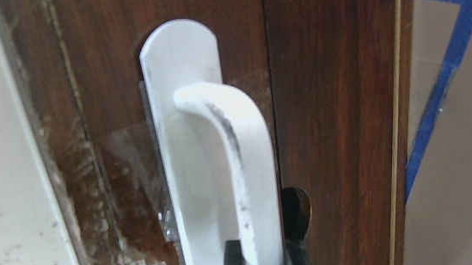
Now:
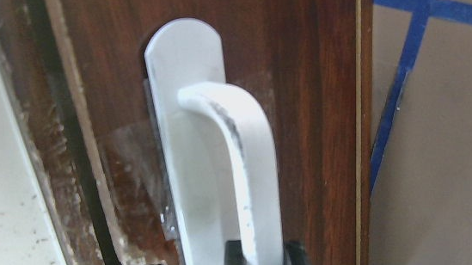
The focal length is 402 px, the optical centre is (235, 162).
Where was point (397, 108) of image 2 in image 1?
[440, 110]
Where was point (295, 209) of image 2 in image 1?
[331, 222]
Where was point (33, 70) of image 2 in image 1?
[53, 77]
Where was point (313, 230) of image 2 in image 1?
[349, 243]
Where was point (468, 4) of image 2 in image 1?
out of view
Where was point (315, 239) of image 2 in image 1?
[351, 253]
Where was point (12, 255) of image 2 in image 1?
out of view
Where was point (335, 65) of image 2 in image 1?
[375, 64]
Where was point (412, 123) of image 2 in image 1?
[456, 126]
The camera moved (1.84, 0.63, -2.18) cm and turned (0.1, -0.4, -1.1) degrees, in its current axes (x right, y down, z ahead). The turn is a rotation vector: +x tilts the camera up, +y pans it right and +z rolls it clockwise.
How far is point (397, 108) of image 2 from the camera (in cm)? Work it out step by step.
Same point in image 1: (440, 110)
Lens distortion: small
Without the rotation = (440, 110) rotated by (-0.1, 0.4, 1.1) degrees = (444, 115)
Parallax in x = 444 - 397 = 47 px
Pixels from centre = 444 - 235 = 209 px
Depth = (focal length * move right - pixels from centre * move ahead) / parallax = (402 * 1.84 - 209 * (-2.18)) / 47 = (739.68 - (-455.62)) / 47 = 1195.3 / 47 = 25.4 cm
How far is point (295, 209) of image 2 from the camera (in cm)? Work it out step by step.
Same point in image 1: (331, 222)
Lens distortion: small
Without the rotation = (331, 222) rotated by (-0.1, 0.4, 1.1) degrees = (333, 225)
Parallax in x = 333 - 295 = 38 px
Pixels from centre = 333 - 235 = 98 px
Depth = (focal length * move right - pixels from centre * move ahead) / parallax = (402 * 1.84 - 98 * (-2.18)) / 38 = (739.68 - (-213.64)) / 38 = 953.32 / 38 = 25.1 cm
